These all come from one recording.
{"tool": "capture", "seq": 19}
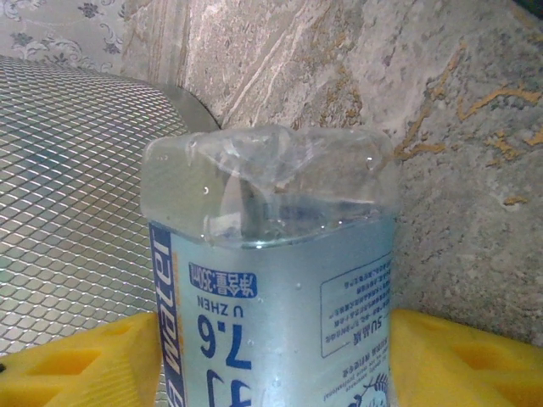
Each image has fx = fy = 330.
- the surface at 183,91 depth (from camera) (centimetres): 17.8
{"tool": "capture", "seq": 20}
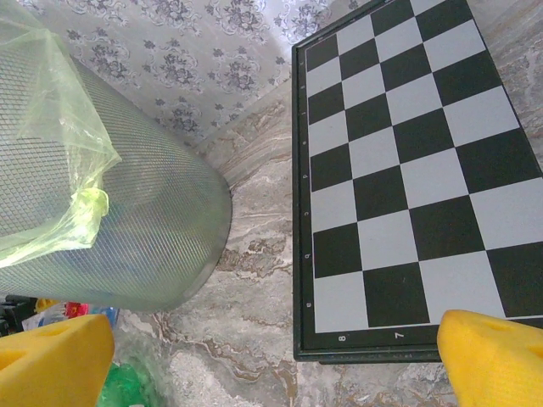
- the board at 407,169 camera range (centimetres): 25.3
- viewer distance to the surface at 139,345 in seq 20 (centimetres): 41.2
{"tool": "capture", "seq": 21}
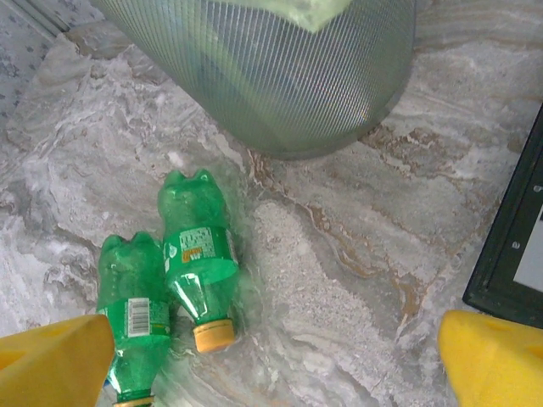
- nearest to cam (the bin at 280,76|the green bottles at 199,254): bin
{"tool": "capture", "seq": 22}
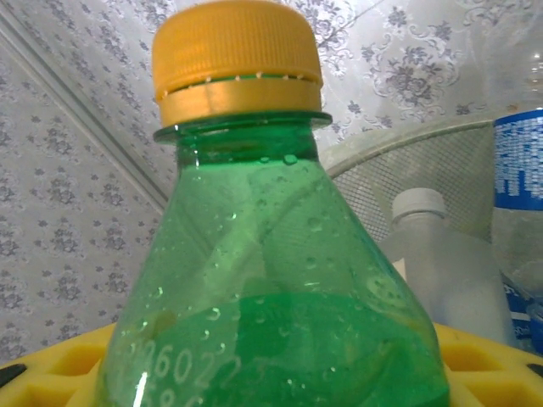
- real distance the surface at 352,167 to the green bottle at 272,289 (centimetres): 18.8
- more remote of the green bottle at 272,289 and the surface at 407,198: surface at 407,198
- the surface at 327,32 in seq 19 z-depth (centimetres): 10.3
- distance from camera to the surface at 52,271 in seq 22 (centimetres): 56.9
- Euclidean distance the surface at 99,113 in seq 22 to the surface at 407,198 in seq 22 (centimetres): 56.5
